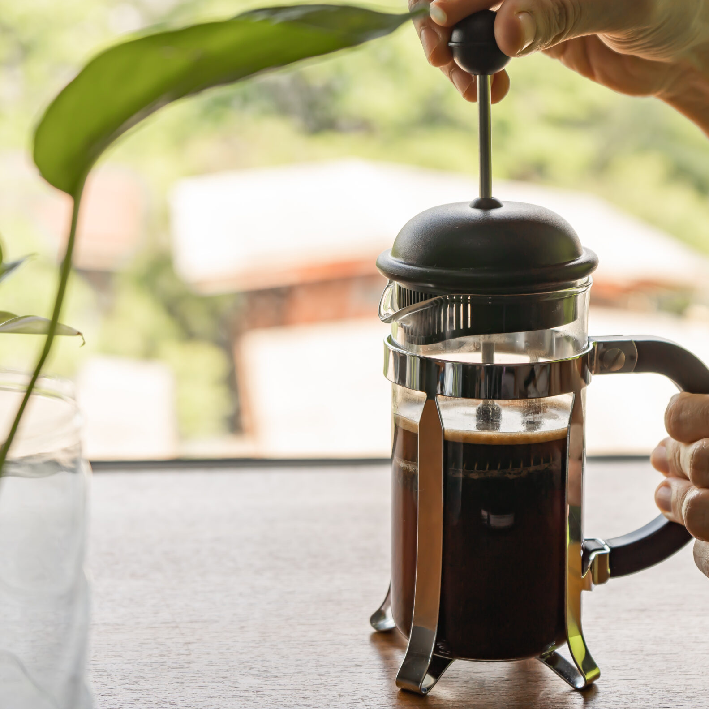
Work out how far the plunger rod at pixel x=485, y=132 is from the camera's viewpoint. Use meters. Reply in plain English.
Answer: The depth of the plunger rod at pixel x=485, y=132 is 0.61 meters.
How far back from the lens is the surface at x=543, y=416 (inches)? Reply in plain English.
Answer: In camera coordinates, the surface at x=543, y=416 has a depth of 24 inches.
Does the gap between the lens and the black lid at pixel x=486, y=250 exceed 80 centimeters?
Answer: No
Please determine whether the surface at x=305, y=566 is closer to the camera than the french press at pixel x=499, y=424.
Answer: No
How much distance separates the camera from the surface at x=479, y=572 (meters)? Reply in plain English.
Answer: From the lens, the surface at x=479, y=572 is about 0.60 meters away.
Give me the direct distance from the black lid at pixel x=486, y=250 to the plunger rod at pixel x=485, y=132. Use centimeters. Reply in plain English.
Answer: As the crow flies, the black lid at pixel x=486, y=250 to the plunger rod at pixel x=485, y=132 is 7 centimeters.
